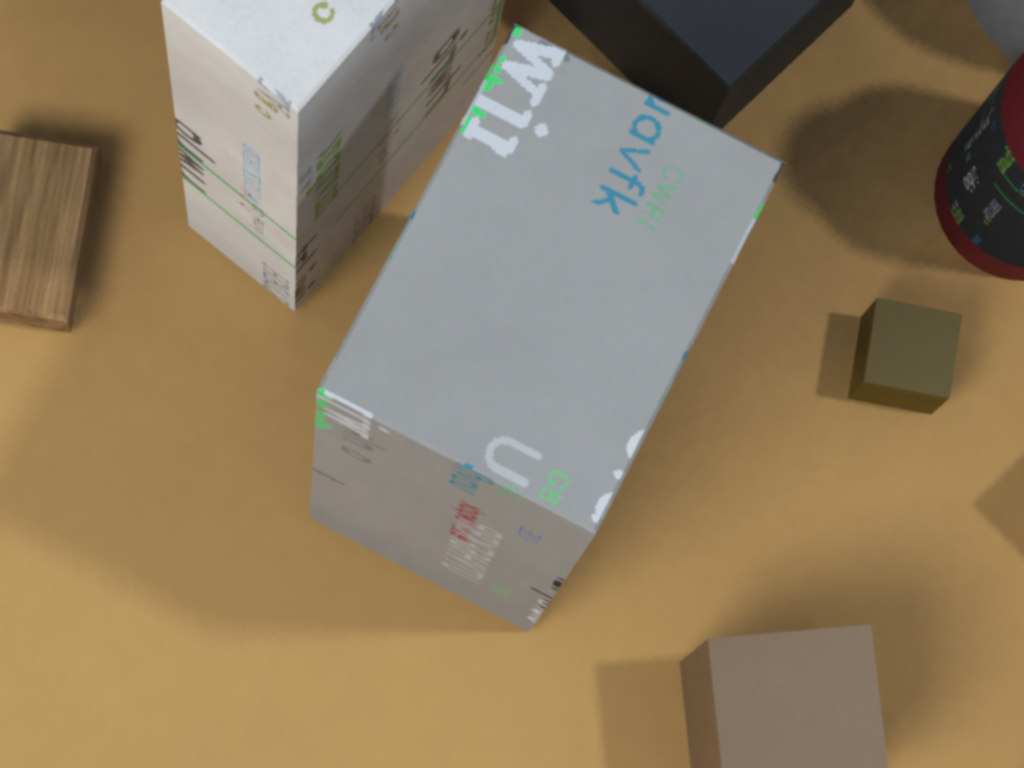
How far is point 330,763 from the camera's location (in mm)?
786

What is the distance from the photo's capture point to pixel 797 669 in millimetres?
745

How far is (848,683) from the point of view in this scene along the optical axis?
2.445ft

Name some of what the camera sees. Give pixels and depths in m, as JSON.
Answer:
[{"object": "box", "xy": [529, 326], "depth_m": 0.633}]

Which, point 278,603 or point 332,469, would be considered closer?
point 332,469

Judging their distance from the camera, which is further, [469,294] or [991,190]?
[991,190]

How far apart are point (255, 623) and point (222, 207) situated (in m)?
0.112

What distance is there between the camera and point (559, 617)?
0.798 m

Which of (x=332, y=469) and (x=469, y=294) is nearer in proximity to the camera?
(x=469, y=294)

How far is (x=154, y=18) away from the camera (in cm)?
82.2

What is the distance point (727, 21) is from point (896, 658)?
0.573ft

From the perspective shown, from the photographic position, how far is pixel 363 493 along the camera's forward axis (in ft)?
2.361

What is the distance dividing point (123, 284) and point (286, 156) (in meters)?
0.154

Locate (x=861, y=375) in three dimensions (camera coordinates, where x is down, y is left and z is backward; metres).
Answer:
(-0.002, -0.092, -0.799)

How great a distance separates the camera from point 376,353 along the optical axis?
0.629 meters

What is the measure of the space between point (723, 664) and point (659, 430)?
0.088 m

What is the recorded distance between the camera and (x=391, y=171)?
0.784 m

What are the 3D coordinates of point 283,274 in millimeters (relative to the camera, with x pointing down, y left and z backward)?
(-28, 59, -777)
